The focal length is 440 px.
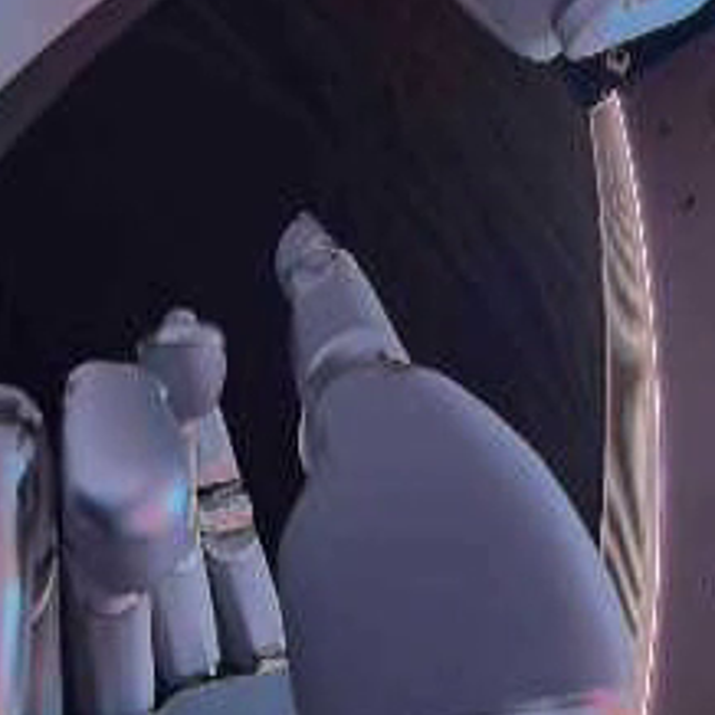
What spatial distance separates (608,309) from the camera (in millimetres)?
1671

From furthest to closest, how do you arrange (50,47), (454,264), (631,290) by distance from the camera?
(631,290)
(454,264)
(50,47)

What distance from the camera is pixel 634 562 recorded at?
121.7cm

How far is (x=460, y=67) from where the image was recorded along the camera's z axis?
142.7 centimetres

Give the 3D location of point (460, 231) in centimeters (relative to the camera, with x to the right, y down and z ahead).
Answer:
(27.1, -26.3, 113.6)

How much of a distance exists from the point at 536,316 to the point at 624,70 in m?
2.115

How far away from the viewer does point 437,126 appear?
47.54 inches

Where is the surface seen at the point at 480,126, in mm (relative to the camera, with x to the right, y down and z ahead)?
(411, -606, 1376)

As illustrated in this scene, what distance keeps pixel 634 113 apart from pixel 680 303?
119.4cm

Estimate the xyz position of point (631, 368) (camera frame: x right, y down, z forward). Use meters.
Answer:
(1.034, 0.015, 1.519)

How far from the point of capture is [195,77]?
2.422ft

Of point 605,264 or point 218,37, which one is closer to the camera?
point 218,37

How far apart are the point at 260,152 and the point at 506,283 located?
742mm

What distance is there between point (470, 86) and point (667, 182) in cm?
121.4

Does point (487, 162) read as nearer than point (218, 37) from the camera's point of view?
No

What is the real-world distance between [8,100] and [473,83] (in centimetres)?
152.5

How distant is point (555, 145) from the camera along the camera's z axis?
1.821 metres

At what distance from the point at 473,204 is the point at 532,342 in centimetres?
35.0

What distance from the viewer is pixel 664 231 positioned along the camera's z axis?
1.785 meters

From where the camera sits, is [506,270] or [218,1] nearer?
[218,1]

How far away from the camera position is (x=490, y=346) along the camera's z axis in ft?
3.586

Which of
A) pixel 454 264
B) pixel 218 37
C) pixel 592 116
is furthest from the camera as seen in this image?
pixel 592 116

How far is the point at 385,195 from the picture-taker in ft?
3.229
